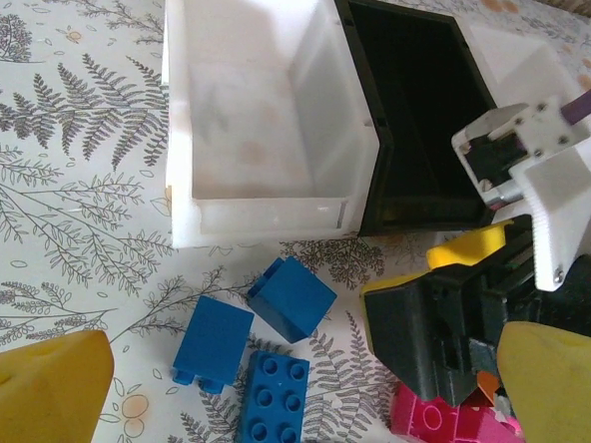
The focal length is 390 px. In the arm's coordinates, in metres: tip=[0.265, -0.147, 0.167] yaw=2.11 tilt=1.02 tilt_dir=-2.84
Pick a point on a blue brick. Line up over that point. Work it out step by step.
Blue brick: pixel (272, 412)
Going straight down, the gripper lands at: (216, 389)
Error right in the image ≈ 0.031 m
Error up in the image ≈ -0.010 m
Image right, in the arm's axes = (cos(yaw), sin(yaw)) = (cos(2.11), sin(2.11)) = (-0.513, 0.858)
Image up, in the arm's axes = (-sin(yaw), cos(yaw)) = (-0.858, -0.513)
Move = error right × image right + error up × image up = 0.031 × (-0.513, 0.858) + (-0.010) × (-0.858, -0.513) = (-0.007, 0.032) m
Goal = tip + move = (0.265, -0.147) + (-0.007, 0.032) = (0.258, -0.115) m
Distance to move = √((-0.007)² + 0.032²) = 0.033 m
Lined up before moving (within 0.02 m)? 0.033 ≥ 0.02, so no
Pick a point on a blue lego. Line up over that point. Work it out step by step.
Blue lego: pixel (212, 347)
Going straight down, the gripper lands at: (216, 389)
Error right in the image ≈ -0.005 m
Error up in the image ≈ 0.018 m
Image right, in the arm's axes = (cos(yaw), sin(yaw)) = (cos(2.11), sin(2.11)) = (-0.513, 0.858)
Image up, in the arm's axes = (-sin(yaw), cos(yaw)) = (-0.858, -0.513)
Move = error right × image right + error up × image up = -0.005 × (-0.513, 0.858) + 0.018 × (-0.858, -0.513) = (-0.013, -0.014) m
Goal = tip + move = (0.265, -0.147) + (-0.013, -0.014) = (0.252, -0.161) m
Distance to move = √((-0.013)² + (-0.014)²) = 0.019 m
Lined up before moving (within 0.02 m)? 0.019 < 0.02, so yes
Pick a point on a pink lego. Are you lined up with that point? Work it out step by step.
Pink lego: pixel (431, 422)
Going straight down, the gripper lands at: (216, 389)
Error right in the image ≈ 0.130 m
Error up in the image ≈ -0.016 m
Image right, in the arm's axes = (cos(yaw), sin(yaw)) = (cos(2.11), sin(2.11)) = (-0.513, 0.858)
Image up, in the arm's axes = (-sin(yaw), cos(yaw)) = (-0.858, -0.513)
Move = error right × image right + error up × image up = 0.130 × (-0.513, 0.858) + (-0.016) × (-0.858, -0.513) = (-0.053, 0.120) m
Goal = tip + move = (0.265, -0.147) + (-0.053, 0.120) = (0.212, -0.027) m
Distance to move = √((-0.053)² + 0.120²) = 0.131 m
Lined up (within 0.02 m)? 0.131 ≥ 0.02, so no
